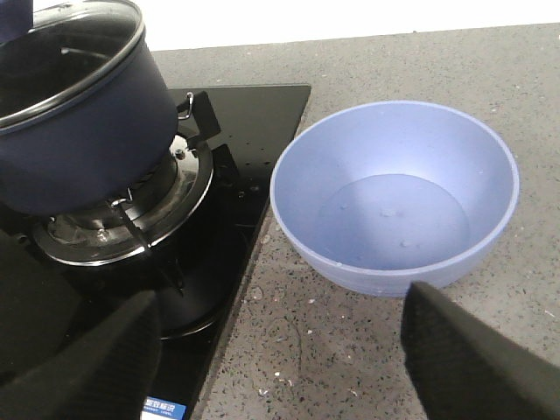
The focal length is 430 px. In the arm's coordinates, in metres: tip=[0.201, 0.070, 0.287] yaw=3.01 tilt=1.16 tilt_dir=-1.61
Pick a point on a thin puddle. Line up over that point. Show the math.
Thin puddle: at (398, 214)
Spot straight below the gripper: below the image
Gap right in the image ≈ 0.057 m
Gap up in the image ≈ 0.157 m
Image right, in the arm's axes = (cos(yaw), sin(yaw)) = (cos(3.01), sin(3.01)) = (-0.991, 0.131)
Image up, in the arm's axes = (-sin(yaw), cos(yaw)) = (-0.131, -0.991)
Move = gap right × image right + gap up × image up = 0.057 × (-0.991, 0.131) + 0.157 × (-0.131, -0.991) = (-0.077, -0.148) m
Target = tip + move = (0.201, 0.070) + (-0.077, -0.148) = (0.124, -0.078) m
Length of the move = √((-0.077)² + (-0.148)²) = 0.167 m
Lined up to begin with (within 0.02 m)? 0.167 ≥ 0.02, so no
